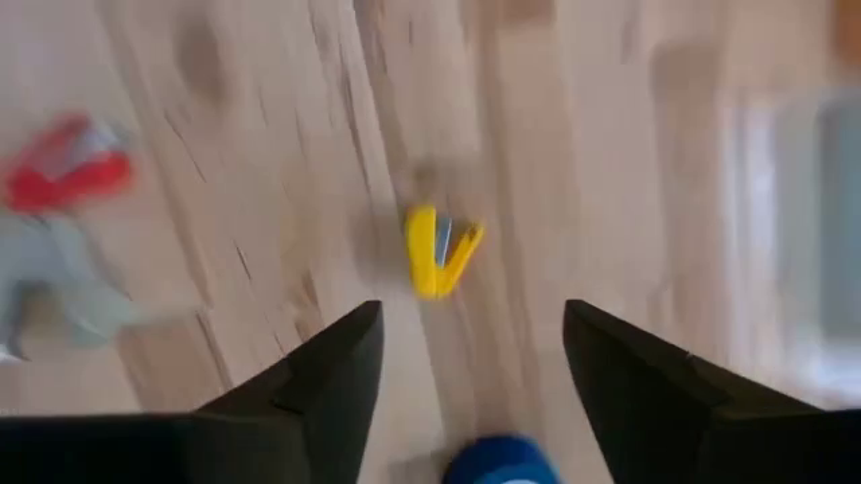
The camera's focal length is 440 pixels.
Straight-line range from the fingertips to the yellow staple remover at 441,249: 87 millimeters.
